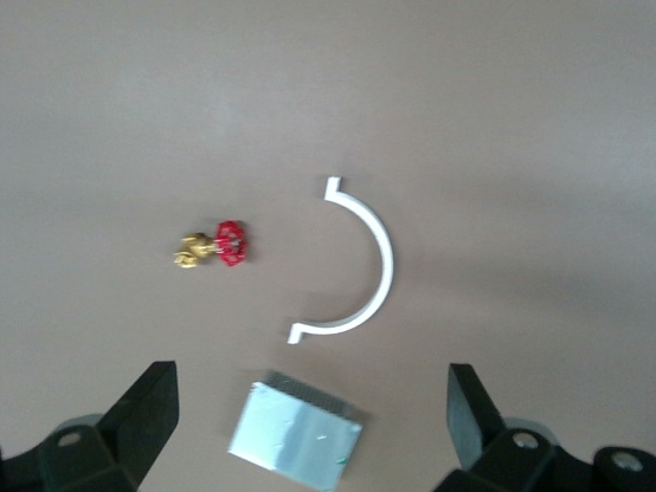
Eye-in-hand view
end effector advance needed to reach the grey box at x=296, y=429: 343 millimeters
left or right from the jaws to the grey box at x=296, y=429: left
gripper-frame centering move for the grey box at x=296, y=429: 42 millimeters to the left / 215 millimeters down
